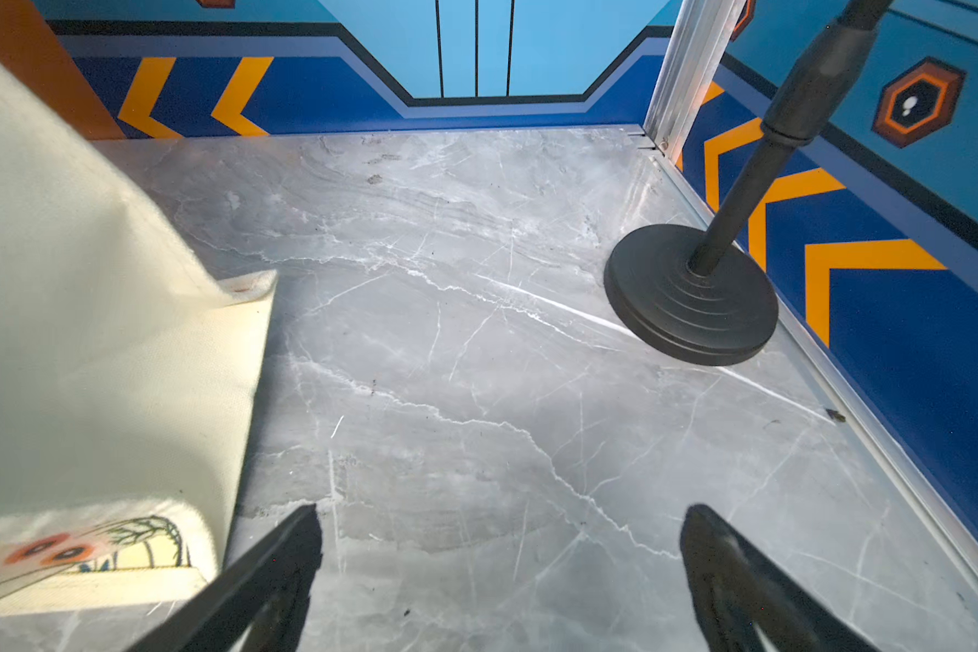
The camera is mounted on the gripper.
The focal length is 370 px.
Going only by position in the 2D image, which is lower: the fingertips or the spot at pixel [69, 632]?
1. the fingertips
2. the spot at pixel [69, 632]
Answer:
2.
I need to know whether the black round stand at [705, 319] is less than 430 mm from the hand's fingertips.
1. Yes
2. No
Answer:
1.
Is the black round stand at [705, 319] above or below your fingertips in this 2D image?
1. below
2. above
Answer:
2.
